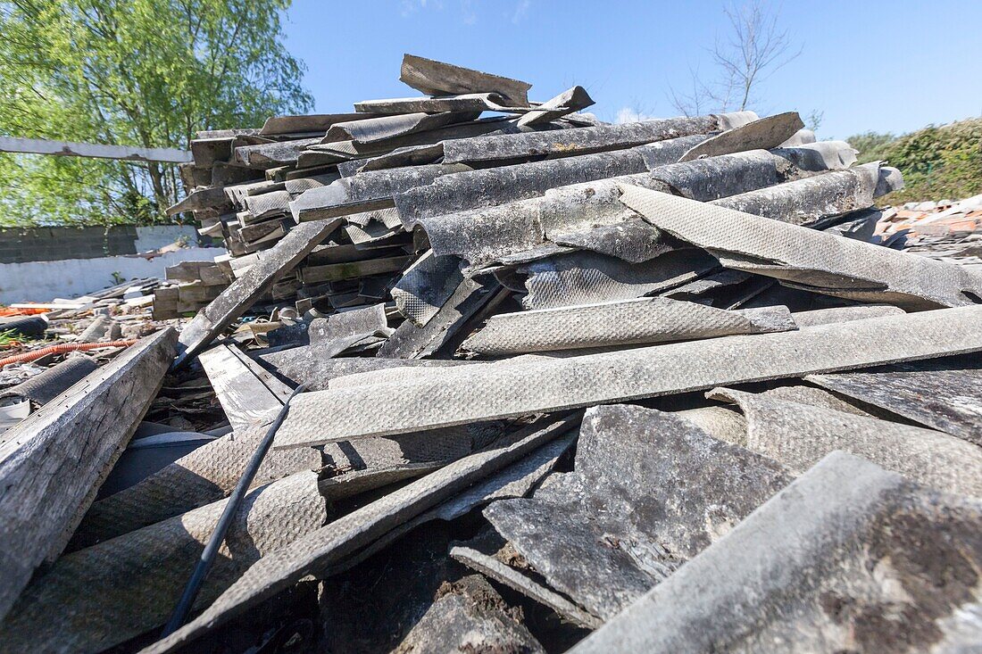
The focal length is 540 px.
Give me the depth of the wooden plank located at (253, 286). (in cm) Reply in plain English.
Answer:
The wooden plank located at (253, 286) appears at a camera distance of 197.6cm.
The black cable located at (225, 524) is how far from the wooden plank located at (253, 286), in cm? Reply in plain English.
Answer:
The black cable located at (225, 524) lies at a distance from the wooden plank located at (253, 286) of about 116.4cm.
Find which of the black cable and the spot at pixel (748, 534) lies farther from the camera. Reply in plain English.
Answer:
Comparing how far the black cable and the spot at pixel (748, 534) are from the camera, the farther is the black cable.
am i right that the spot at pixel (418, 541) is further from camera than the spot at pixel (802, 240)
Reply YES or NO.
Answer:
NO
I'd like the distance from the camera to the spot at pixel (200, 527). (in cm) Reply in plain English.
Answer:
From the lens, the spot at pixel (200, 527) is about 101.4cm away.
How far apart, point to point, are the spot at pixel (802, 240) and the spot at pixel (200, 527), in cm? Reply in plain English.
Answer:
The estimated distance from the spot at pixel (200, 527) to the spot at pixel (802, 240) is 150.6cm.
